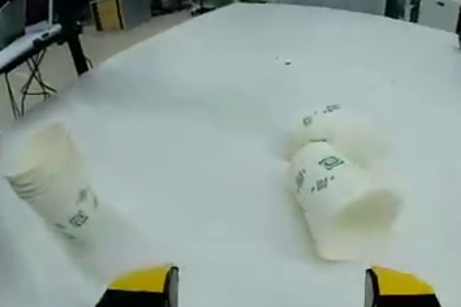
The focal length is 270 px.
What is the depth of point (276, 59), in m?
0.54
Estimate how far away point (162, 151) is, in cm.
32.4
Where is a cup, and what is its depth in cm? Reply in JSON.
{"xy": [350, 210], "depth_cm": 17.7}
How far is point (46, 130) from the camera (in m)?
0.19
